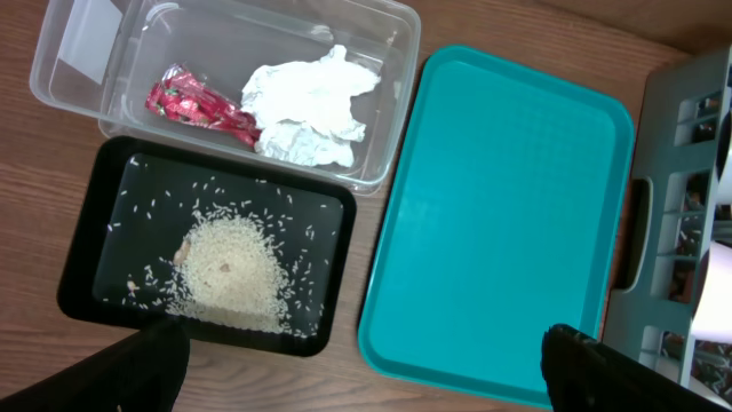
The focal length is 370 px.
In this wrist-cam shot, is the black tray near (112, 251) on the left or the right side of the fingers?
left
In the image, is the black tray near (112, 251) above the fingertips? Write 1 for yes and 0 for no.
1
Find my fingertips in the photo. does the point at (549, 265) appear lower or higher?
higher
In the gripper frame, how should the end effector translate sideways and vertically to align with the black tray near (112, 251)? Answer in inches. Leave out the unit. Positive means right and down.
(-11, 6)
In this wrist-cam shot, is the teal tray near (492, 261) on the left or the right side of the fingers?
right
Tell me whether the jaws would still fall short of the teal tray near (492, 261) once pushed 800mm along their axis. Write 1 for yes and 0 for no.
0
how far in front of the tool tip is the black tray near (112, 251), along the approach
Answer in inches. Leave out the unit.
11
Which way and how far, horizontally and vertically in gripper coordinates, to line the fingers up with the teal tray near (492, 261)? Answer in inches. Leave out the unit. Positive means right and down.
(6, 8)
